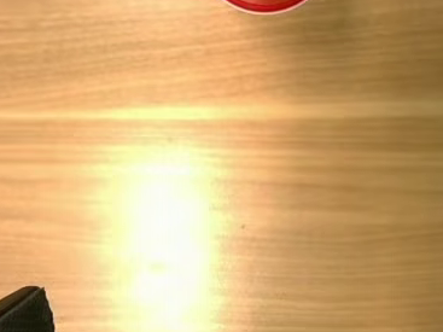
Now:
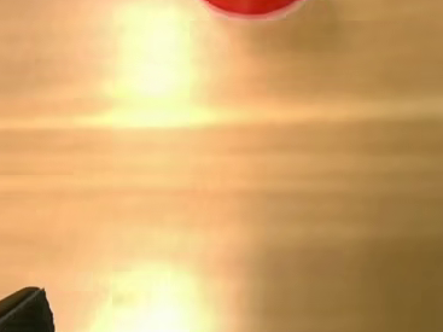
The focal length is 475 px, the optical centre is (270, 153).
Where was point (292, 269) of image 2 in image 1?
[296, 247]
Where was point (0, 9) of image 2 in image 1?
out of view
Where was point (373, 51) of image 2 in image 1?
[381, 48]
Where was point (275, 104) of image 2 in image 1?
[286, 100]
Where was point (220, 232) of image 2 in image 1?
[235, 215]
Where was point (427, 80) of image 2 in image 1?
[430, 79]
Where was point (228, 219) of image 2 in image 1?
[243, 204]
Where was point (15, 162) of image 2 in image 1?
[53, 150]
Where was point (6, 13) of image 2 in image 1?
out of view
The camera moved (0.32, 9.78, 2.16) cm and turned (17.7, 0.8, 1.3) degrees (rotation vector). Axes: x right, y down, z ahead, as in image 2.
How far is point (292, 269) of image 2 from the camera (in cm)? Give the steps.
Same point in image 1: (296, 247)
Lens distortion: small
With the camera's turn undone = (296, 247) rotated by (-17.7, -0.8, -1.3) degrees = (296, 414)
Disparity in y = 414 - 269 = 145 px
Pixels from centre = 414 - 153 = 261 px
Depth = (focal length * move down - pixels from centre * move ahead) / disparity = (475 * 9.78 - 261 * 2.16) / 145 = (4645.5 - 563.76) / 145 = 4081.74 / 145 = 28.1 cm
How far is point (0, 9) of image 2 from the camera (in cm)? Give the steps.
Same point in image 1: out of view, so can't triangulate
Estimated depth: about 32.7 cm
